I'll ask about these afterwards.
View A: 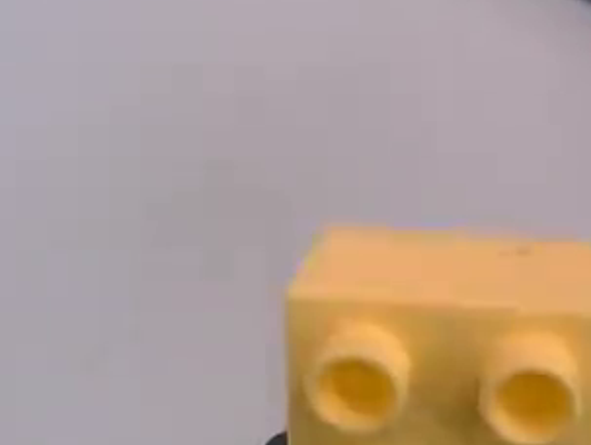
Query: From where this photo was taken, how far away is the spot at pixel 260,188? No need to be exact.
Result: 36 cm
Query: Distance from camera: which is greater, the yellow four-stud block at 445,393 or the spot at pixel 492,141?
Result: the spot at pixel 492,141
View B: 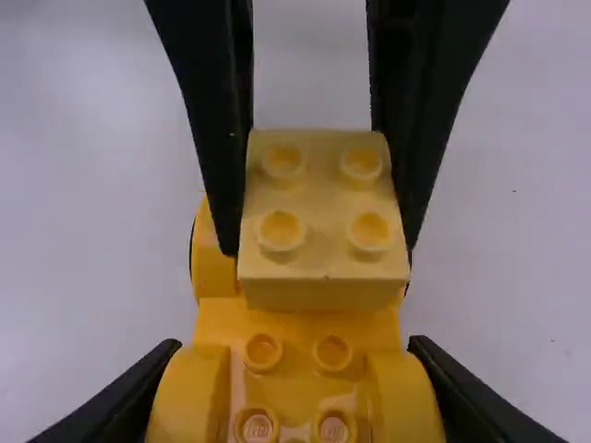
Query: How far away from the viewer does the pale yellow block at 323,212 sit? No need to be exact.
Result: 7 cm
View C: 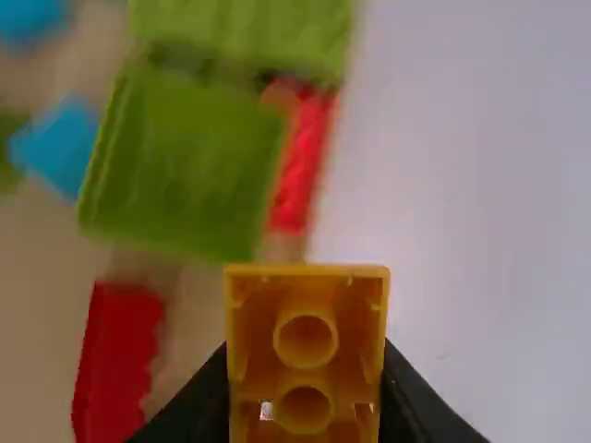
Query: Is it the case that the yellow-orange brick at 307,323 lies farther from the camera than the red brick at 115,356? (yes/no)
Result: no
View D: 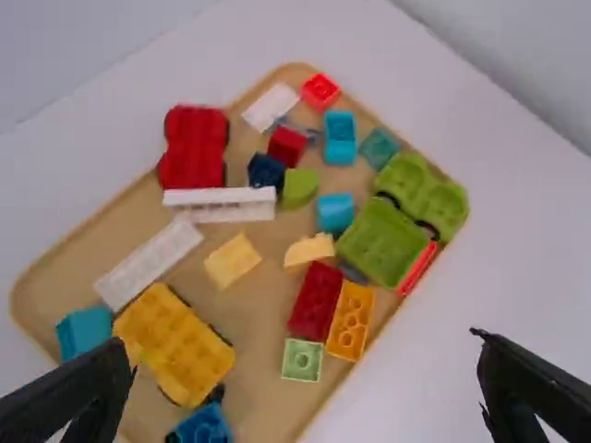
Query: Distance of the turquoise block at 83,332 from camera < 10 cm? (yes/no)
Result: no
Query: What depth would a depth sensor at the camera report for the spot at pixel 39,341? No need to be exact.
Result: 29 cm
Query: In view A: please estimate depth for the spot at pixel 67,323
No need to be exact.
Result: 31 cm
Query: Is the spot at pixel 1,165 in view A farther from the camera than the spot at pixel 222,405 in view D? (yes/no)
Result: yes
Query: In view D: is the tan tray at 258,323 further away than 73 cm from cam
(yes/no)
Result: no
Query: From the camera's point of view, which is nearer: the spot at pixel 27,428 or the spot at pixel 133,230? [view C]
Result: the spot at pixel 133,230
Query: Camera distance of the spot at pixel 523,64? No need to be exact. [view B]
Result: 21 cm
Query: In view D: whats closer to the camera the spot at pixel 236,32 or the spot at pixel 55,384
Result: the spot at pixel 55,384
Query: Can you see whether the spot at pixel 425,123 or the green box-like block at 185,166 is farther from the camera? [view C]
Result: the spot at pixel 425,123
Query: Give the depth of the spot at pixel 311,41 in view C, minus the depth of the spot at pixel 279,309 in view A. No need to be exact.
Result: -18 cm
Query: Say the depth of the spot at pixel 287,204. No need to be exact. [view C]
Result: 15 cm
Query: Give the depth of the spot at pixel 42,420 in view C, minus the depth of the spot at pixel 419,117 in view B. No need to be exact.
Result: 10 cm
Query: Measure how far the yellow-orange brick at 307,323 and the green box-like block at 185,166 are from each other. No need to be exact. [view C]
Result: 8 cm
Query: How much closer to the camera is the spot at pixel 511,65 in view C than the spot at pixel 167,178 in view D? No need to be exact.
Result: 15 cm
